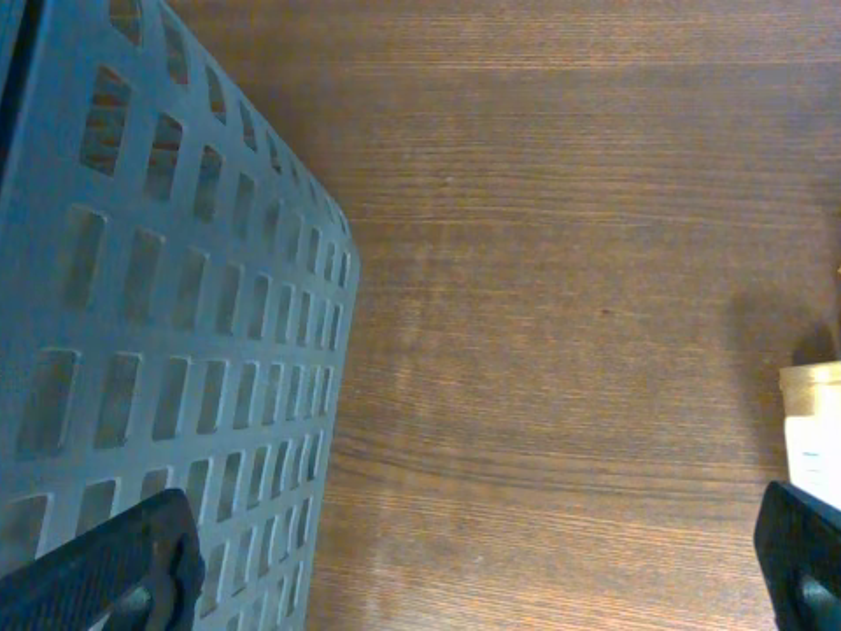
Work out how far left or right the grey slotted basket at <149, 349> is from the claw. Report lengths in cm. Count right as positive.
-10.1
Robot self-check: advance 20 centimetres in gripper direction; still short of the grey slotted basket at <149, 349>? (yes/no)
No.
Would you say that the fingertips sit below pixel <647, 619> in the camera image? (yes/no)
No.
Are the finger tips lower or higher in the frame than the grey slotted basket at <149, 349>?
Lower.
